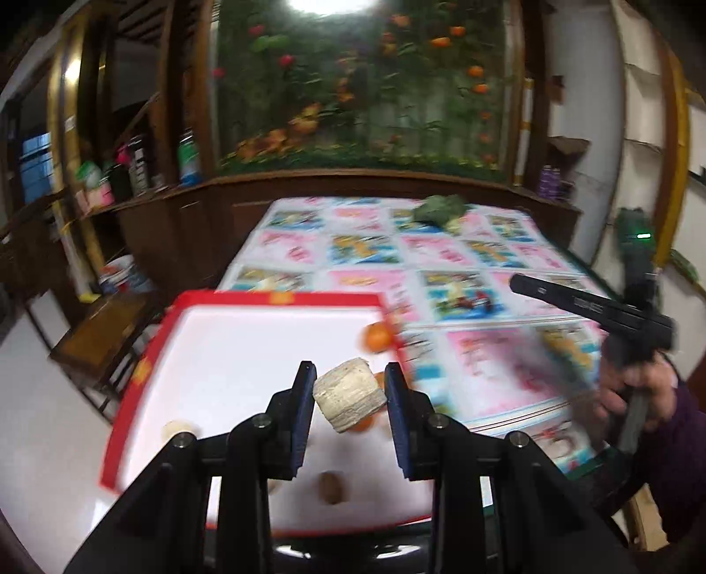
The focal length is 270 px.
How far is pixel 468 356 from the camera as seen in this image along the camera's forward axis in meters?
0.292

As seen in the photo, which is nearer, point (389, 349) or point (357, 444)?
point (357, 444)

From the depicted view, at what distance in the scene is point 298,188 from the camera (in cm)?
131.6

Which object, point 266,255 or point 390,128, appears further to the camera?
point 390,128

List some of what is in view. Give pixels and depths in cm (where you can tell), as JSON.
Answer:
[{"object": "wooden chair", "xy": [101, 336]}, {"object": "red-rimmed white tray", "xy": [247, 349], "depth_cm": 27.5}, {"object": "small brown fruit", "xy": [332, 487], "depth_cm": 16.8}, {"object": "leafy green vegetable", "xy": [441, 208], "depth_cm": 58.4}, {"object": "flower mural", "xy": [366, 88], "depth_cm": 110.3}, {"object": "orange", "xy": [378, 338], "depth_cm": 27.8}]

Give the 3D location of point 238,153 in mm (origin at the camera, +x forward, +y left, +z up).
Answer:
(1255, 614, 797)

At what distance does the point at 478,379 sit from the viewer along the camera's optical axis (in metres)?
0.263

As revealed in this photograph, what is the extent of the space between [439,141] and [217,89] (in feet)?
4.219

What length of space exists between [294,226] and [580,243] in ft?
6.189

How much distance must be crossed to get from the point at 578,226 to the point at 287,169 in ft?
6.264

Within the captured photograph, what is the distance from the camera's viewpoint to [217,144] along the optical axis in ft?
3.955

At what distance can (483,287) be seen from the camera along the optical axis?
411 millimetres

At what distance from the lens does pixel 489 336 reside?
319 millimetres

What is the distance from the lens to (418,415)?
81mm

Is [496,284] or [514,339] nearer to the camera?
[514,339]

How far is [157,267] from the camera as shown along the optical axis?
135.4 centimetres

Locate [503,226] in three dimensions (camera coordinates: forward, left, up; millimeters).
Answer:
(659, -430, 202)

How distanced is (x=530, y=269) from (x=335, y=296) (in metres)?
0.424
